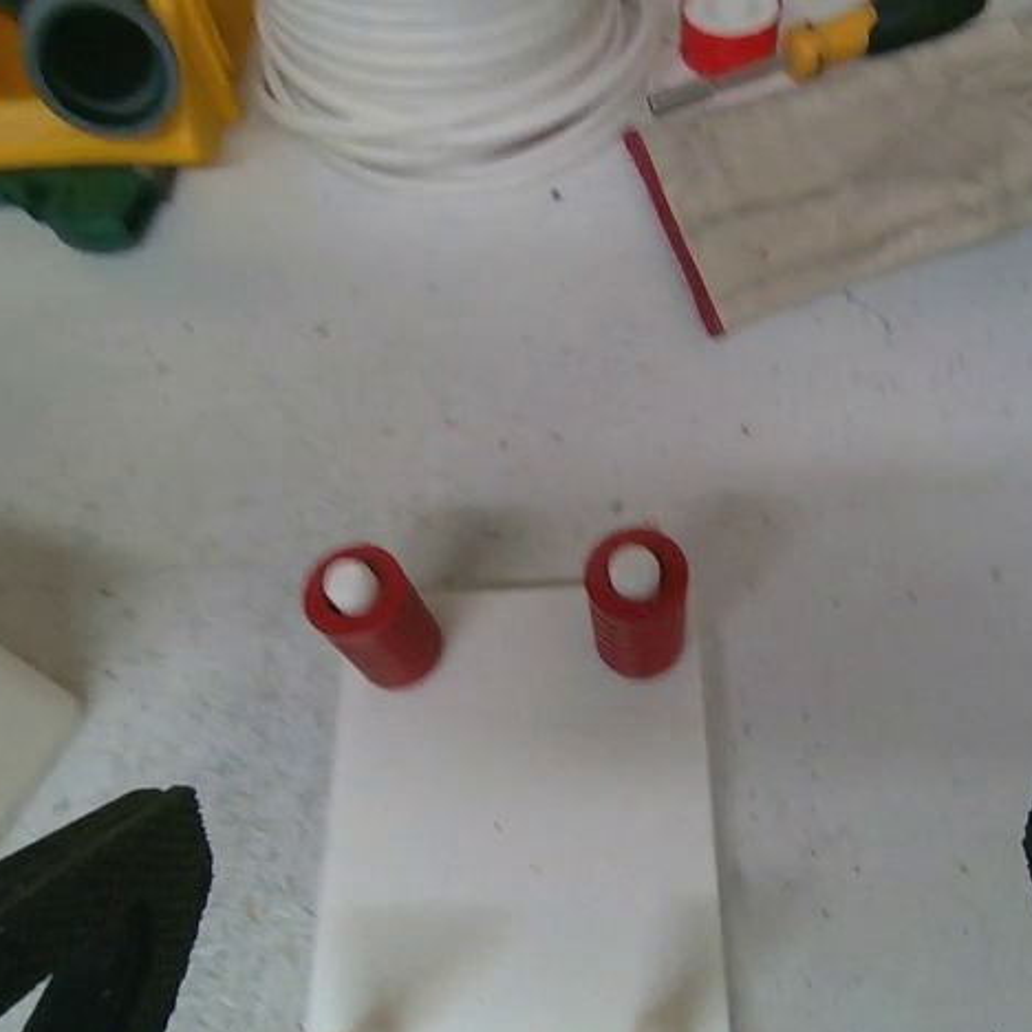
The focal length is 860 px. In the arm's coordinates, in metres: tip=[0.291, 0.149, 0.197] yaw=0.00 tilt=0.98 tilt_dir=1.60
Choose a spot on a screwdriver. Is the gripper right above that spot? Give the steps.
Screwdriver: pixel (861, 34)
Going straight down, the gripper lands at: (632, 931)
Gap right in the picture ≈ 0.118 m
Gap up in the picture ≈ 0.400 m
Picture right, in the arm's axes = (cos(yaw), sin(yaw)) = (cos(0.00), sin(0.00)) = (1.000, 0.000)
Picture up, in the arm's axes = (-sin(yaw), cos(yaw)) = (0.000, 1.000)
Move = gap right × picture right + gap up × picture up = 0.118 × (1.000, 0.000) + 0.400 × (0.000, 1.000) = (0.118, 0.400) m
Goal = tip + move = (0.291, 0.149) + (0.118, 0.400) = (0.409, 0.549) m
Length of the move = √(0.118² + 0.400²) = 0.417 m
Lined up (within 0.02 m)? 0.417 ≥ 0.02, so no
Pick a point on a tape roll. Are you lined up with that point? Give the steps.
Tape roll: pixel (728, 34)
Going straight down, the gripper lands at: (632, 931)
Gap right in the picture ≈ 0.052 m
Gap up in the picture ≈ 0.396 m
Picture right, in the arm's axes = (cos(yaw), sin(yaw)) = (cos(0.00), sin(0.00)) = (1.000, 0.000)
Picture up, in the arm's axes = (-sin(yaw), cos(yaw)) = (0.000, 1.000)
Move = gap right × picture right + gap up × picture up = 0.052 × (1.000, 0.000) + 0.396 × (0.000, 1.000) = (0.052, 0.396) m
Goal = tip + move = (0.291, 0.149) + (0.052, 0.396) = (0.343, 0.545) m
Length of the move = √(0.052² + 0.396²) = 0.399 m
Lined up (within 0.02 m)? 0.399 ≥ 0.02, so no
